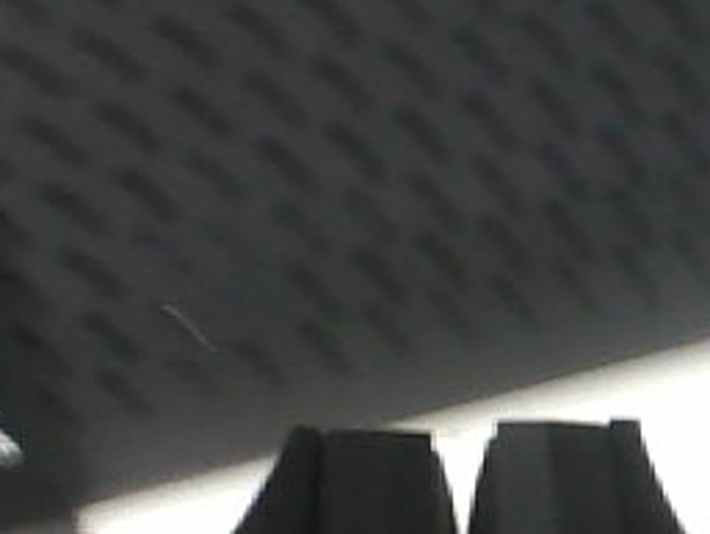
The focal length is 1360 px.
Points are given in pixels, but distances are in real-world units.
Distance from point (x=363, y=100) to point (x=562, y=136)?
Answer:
50 mm.
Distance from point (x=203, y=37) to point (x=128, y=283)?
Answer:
61 mm.
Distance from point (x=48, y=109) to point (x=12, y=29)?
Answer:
19 mm.
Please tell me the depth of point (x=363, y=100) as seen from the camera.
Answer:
310 mm.
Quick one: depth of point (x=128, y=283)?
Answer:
320 mm.
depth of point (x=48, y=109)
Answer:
299 mm.
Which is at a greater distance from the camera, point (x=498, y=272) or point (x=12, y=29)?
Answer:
Point (x=498, y=272).
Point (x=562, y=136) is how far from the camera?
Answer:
324 mm.
